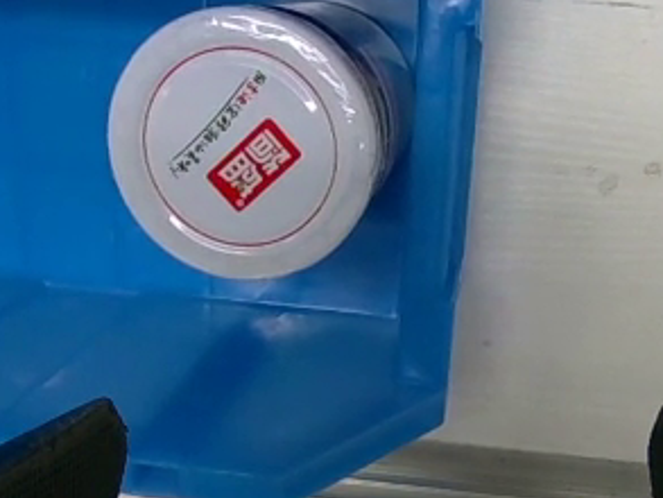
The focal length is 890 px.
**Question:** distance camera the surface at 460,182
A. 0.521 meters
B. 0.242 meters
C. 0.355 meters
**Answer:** B. 0.242 meters

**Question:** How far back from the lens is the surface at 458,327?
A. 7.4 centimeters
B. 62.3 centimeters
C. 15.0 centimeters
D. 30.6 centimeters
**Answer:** D. 30.6 centimeters

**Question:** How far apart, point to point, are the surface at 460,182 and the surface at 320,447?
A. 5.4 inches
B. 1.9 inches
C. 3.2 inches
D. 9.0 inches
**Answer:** C. 3.2 inches

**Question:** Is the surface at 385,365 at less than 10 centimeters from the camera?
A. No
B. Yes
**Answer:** A. No

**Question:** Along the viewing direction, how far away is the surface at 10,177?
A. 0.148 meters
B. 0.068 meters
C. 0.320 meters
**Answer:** C. 0.320 meters

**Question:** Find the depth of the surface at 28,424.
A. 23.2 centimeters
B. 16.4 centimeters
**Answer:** A. 23.2 centimeters

